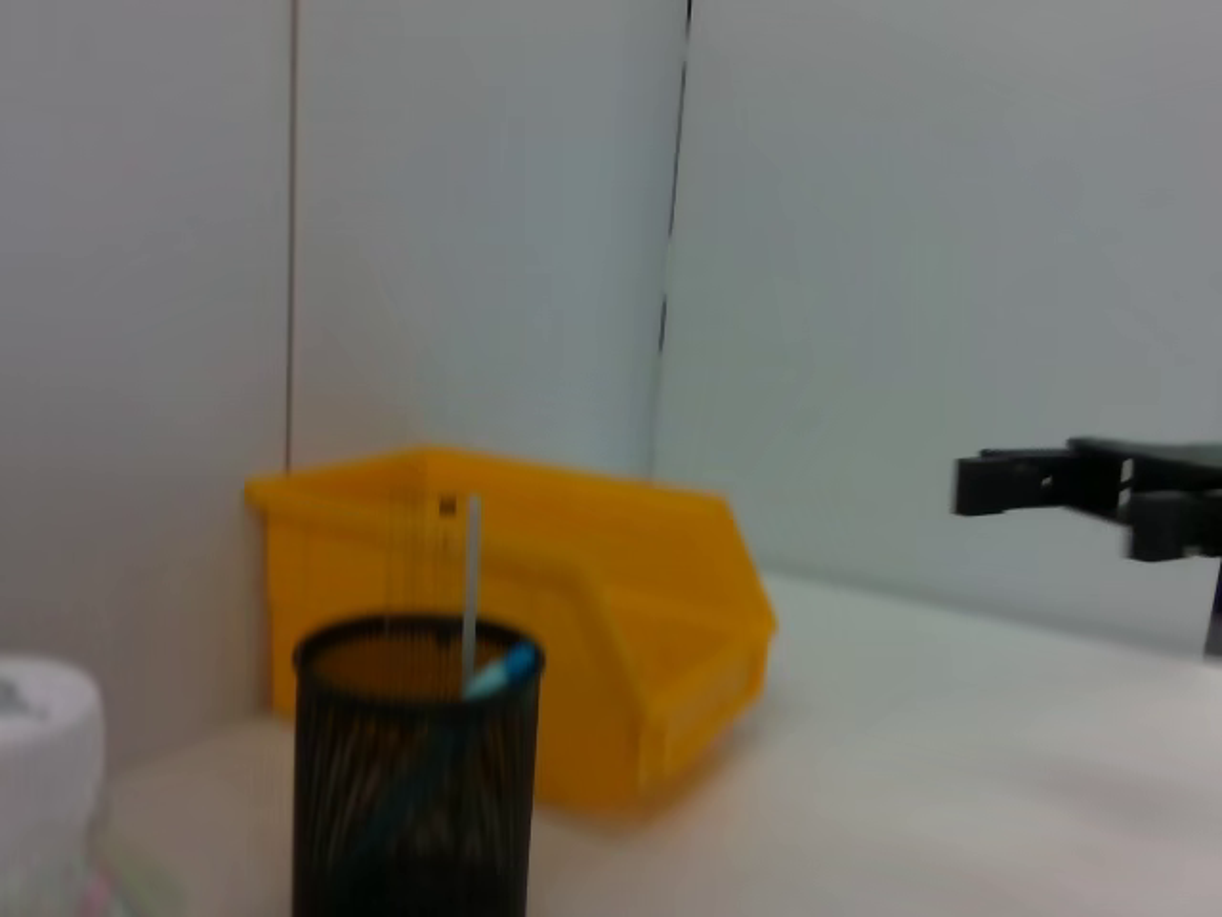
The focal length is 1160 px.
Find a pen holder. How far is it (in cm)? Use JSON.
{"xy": [413, 803], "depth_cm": 35.3}
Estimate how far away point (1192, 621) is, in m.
0.735
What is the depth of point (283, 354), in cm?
54.5
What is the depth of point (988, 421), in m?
0.778
